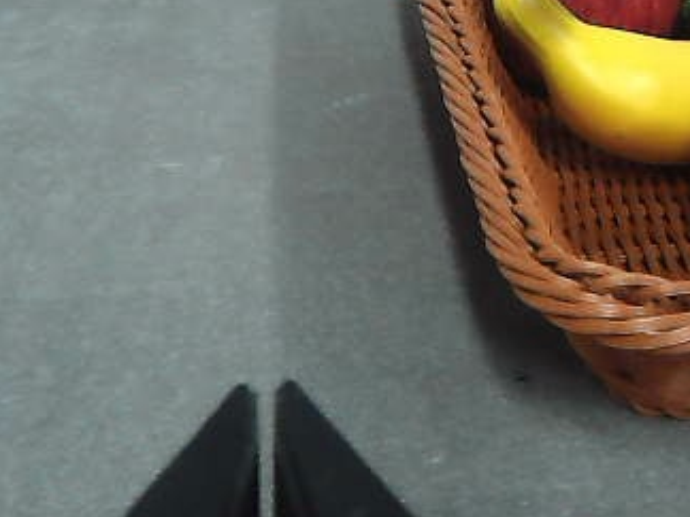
- Need the farther of the surface at x=81, y=458 and the surface at x=203, y=205 from the camera.
A: the surface at x=203, y=205
B: the surface at x=81, y=458
- A
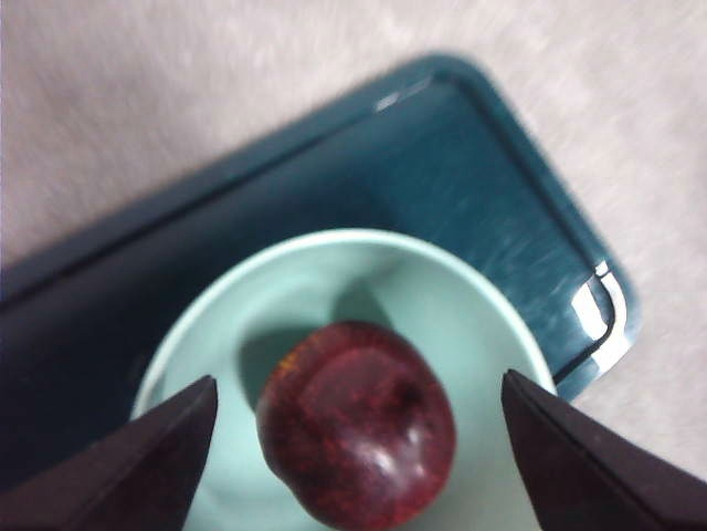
- Need the farther of the surface at x=604, y=20 and the surface at x=471, y=114 from the camera.
A: the surface at x=604, y=20
B: the surface at x=471, y=114
- A
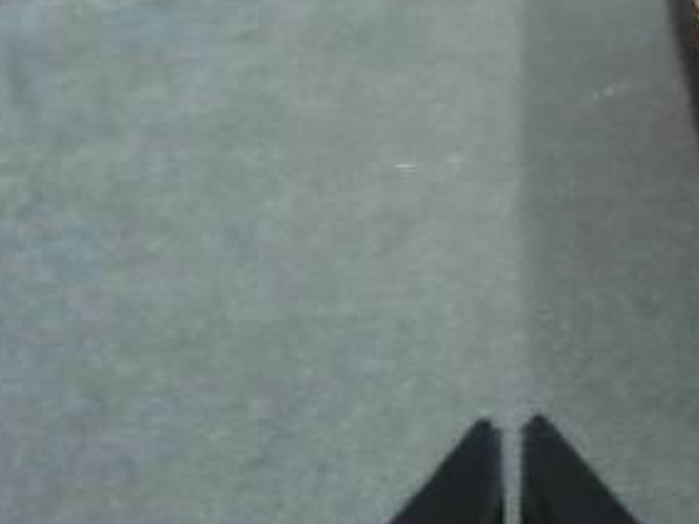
- Need the farther of the surface at x=412, y=43 and the surface at x=375, y=389 from the camera.
A: the surface at x=412, y=43
B: the surface at x=375, y=389
- A
